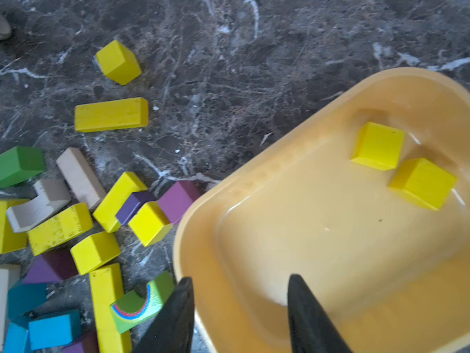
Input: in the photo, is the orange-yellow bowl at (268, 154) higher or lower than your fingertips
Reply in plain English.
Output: The orange-yellow bowl at (268, 154) is higher in the photo.
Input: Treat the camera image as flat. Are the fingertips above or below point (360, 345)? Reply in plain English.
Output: The fingertips appear above point (360, 345) in the camera image.
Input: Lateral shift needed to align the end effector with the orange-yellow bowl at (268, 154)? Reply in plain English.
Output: To line the gripper up with the orange-yellow bowl at (268, 154), it needs to move 2.0cm right.
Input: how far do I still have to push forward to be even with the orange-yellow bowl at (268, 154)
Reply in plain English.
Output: The along-axis distance from the fingertips to the orange-yellow bowl at (268, 154) works out to 9.9cm.
